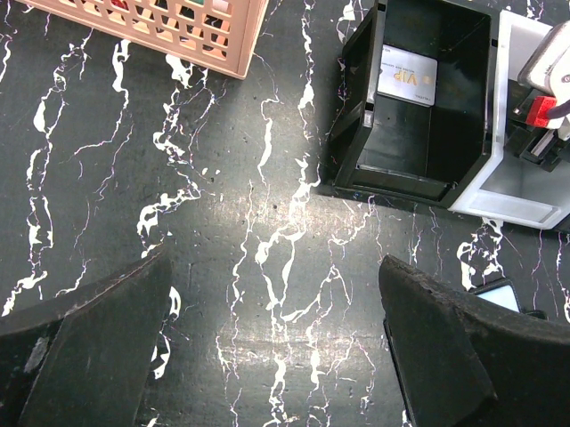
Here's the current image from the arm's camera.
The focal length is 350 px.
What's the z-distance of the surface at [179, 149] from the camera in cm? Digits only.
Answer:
31.9
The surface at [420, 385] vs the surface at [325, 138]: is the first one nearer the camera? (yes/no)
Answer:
Yes
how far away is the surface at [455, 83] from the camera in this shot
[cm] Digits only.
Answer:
34.8
